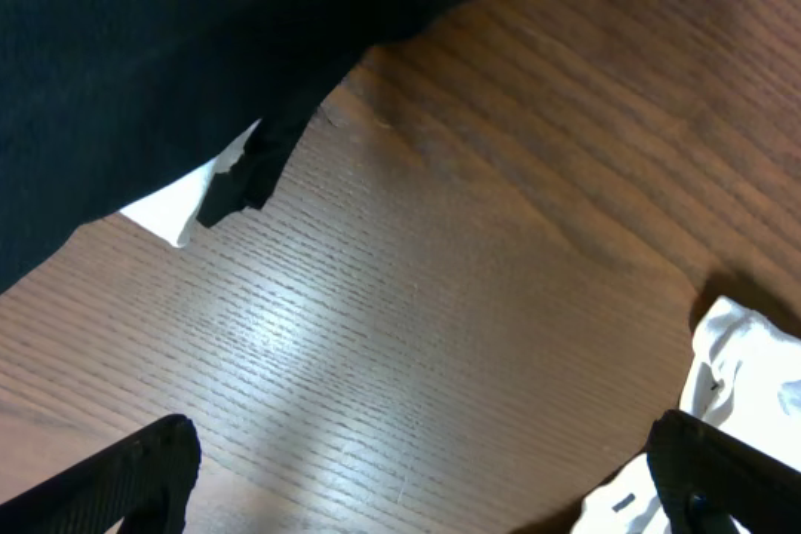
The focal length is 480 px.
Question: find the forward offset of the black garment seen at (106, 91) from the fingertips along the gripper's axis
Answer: 3.6 cm.

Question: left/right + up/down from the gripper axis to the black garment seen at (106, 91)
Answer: 6.6 cm left / 6.2 cm up.

